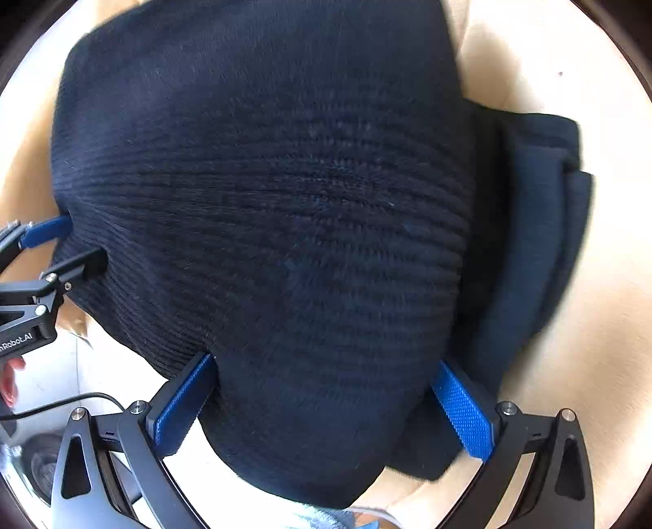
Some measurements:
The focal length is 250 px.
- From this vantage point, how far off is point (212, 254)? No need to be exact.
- 71 millimeters
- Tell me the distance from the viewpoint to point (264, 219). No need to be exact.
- 61 millimeters
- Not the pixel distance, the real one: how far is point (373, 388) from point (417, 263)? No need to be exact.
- 37 millimeters
